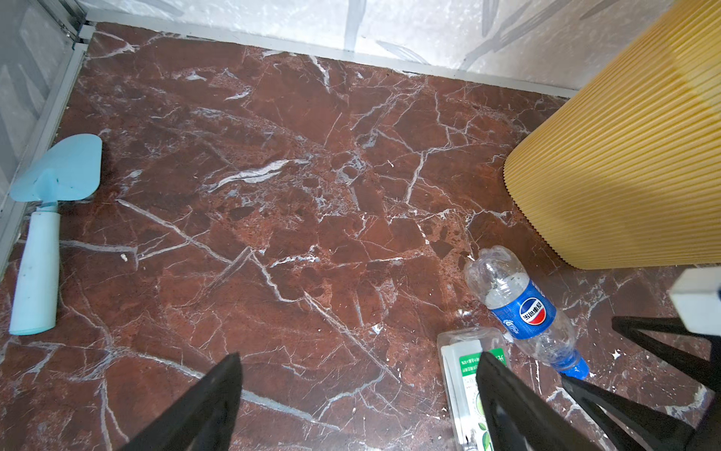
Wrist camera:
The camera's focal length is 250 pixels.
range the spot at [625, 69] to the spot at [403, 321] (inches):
12
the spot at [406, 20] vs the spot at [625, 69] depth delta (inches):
6
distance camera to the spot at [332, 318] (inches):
11
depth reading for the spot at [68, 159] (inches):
10
